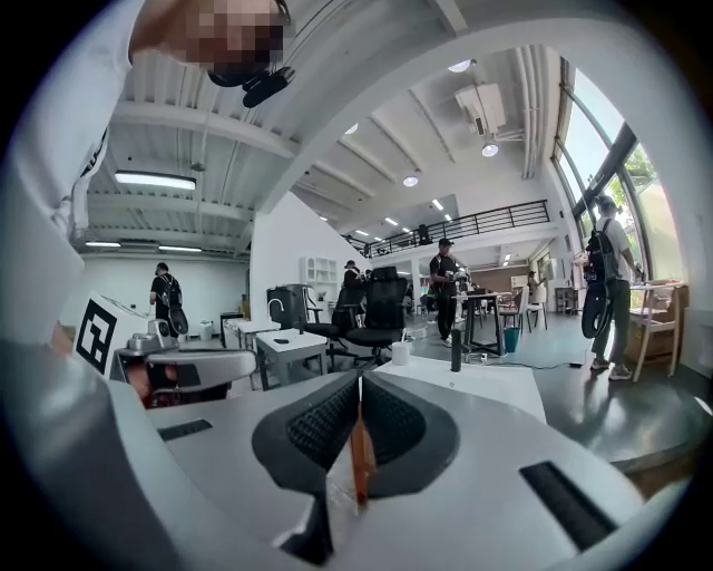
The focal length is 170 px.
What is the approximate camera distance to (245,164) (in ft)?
5.645

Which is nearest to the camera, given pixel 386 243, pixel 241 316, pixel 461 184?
pixel 241 316

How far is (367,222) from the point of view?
8.331 meters

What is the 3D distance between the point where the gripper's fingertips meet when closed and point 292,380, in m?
1.532

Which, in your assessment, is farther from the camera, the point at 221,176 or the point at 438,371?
the point at 221,176

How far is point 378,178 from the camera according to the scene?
704.3 cm

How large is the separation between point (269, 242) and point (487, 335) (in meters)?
4.499

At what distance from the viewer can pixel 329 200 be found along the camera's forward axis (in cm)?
783.3

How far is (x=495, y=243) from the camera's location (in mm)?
4829

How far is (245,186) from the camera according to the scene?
2.178 m

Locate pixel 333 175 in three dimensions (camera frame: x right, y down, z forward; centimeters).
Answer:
(-116.1, -461.2, 618.7)

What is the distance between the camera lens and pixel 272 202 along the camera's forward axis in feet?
7.797

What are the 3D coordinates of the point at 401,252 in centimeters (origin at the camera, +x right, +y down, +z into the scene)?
(177.7, -147.4, 718.2)

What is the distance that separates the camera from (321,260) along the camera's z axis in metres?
4.411

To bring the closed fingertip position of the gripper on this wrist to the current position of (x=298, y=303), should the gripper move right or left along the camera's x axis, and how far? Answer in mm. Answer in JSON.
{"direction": "left", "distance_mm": 1022}

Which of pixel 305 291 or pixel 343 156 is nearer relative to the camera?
pixel 305 291

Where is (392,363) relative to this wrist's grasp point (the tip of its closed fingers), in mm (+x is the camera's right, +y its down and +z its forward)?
(163, 331, 674)

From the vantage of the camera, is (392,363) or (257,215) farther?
(257,215)

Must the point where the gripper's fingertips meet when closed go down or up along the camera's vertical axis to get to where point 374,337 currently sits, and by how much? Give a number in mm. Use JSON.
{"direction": "down", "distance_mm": 432}

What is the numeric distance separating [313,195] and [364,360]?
7900 mm

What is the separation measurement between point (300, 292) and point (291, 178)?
1.729 metres

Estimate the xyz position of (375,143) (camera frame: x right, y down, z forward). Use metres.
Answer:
(0.529, -5.199, 4.980)

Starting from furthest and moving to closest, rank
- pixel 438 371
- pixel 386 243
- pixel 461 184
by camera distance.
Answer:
pixel 386 243 > pixel 461 184 > pixel 438 371

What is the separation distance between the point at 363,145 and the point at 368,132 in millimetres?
624

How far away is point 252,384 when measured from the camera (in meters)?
1.825

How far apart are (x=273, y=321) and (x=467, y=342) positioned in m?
2.831

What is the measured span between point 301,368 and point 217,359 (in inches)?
67.50
